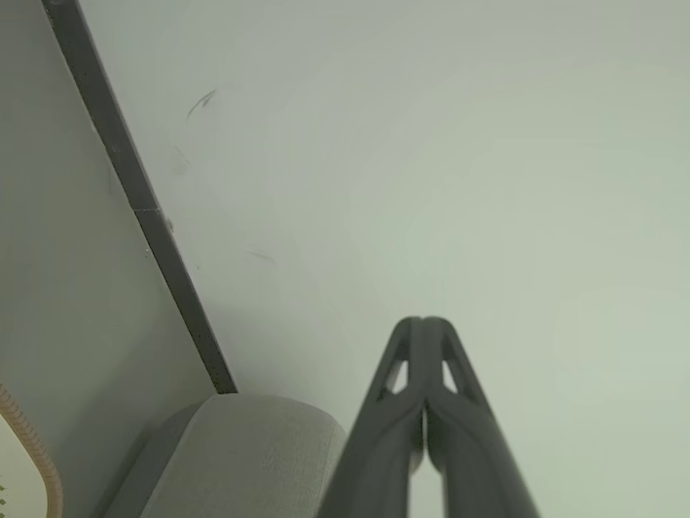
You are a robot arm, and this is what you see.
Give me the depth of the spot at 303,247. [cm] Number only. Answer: 85.3
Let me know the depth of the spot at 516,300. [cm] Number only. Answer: 82.7
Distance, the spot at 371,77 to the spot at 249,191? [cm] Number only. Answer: 26.8
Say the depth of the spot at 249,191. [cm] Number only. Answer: 82.0
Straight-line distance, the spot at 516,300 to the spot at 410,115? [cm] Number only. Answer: 37.4
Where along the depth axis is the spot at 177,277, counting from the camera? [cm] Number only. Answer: 91.7
